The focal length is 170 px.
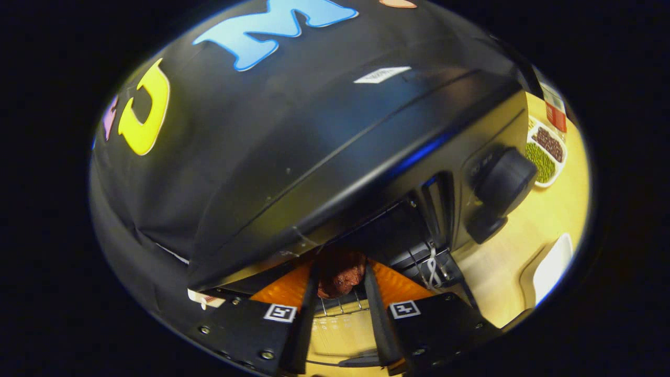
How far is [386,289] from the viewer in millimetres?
79

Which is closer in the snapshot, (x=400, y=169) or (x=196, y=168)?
(x=400, y=169)

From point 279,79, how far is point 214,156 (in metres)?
0.241

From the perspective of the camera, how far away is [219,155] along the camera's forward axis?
1.017 ft

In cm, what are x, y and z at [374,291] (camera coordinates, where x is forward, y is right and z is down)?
(8.0, 2.3, 6.6)

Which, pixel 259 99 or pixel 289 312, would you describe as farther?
pixel 259 99

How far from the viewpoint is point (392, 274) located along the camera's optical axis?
0.095 meters

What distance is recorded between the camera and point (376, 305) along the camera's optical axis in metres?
0.068

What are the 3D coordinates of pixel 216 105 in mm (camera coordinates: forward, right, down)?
(233, -246, -203)

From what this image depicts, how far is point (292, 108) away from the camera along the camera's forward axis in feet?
0.926

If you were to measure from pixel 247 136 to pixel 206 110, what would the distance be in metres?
0.129

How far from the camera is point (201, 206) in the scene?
361mm

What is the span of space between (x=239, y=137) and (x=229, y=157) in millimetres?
63

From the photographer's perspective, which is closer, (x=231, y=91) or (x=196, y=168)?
(x=231, y=91)

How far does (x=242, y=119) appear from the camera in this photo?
0.272 meters

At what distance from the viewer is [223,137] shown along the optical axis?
0.286 metres

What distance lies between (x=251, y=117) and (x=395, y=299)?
37.3 cm
